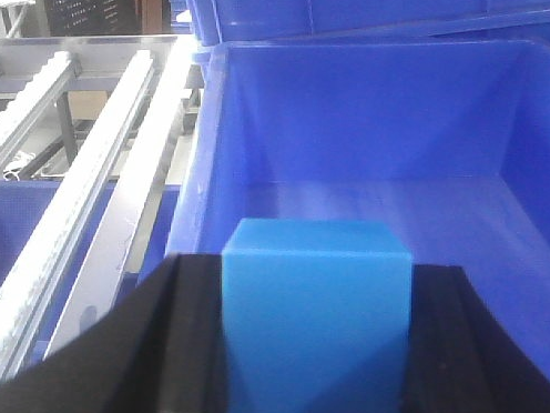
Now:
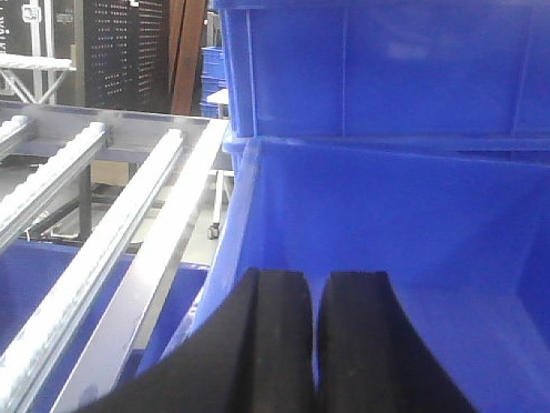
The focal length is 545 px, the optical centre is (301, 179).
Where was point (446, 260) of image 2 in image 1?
[428, 150]
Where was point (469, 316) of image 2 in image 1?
[455, 202]
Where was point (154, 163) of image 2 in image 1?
[126, 88]
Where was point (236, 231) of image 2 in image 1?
[208, 140]
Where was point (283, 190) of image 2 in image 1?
[257, 97]
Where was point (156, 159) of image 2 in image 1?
[128, 83]
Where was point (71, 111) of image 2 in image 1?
[33, 43]
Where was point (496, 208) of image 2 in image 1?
[475, 91]
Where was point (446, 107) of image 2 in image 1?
out of view
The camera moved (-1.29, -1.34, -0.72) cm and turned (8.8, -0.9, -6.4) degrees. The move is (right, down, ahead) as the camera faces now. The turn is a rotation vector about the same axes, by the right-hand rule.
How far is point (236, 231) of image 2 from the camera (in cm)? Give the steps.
Match in image 1: (208, 140)
Lens distortion: small
Without the rotation = (208, 140) rotated by (-8.8, 0.9, 6.4) degrees = (217, 214)
Disparity in x = 217 − 236 = -19 px
Pixels from centre = 217 − 301 = -84 px
Depth = (focal length × move right − pixels from centre × move ahead) ÷ disparity = (545 × (-1.29) − (-84) × (-0.72)) ÷ (-19) = (-703.05 − 60.48) ÷ (-19) = -763.53 ÷ (-19) = 40.2 cm
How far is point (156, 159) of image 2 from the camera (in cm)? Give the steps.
Match in image 1: (128, 83)
Lens distortion: small
Without the rotation = (128, 83) rotated by (-8.8, 0.9, 6.4) degrees = (147, 150)
Disparity in x = 147 − 156 = -9 px, too small to triangulate
Estimated depth ≈ 95.1 cm
